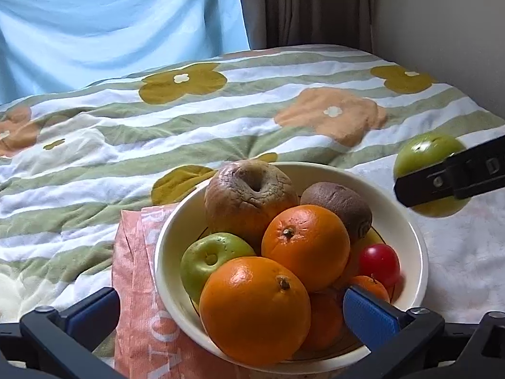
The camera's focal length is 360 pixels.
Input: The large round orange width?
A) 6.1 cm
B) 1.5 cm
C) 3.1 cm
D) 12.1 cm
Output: A
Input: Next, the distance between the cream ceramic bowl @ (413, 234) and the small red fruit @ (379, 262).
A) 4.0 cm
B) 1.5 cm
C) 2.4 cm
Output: A
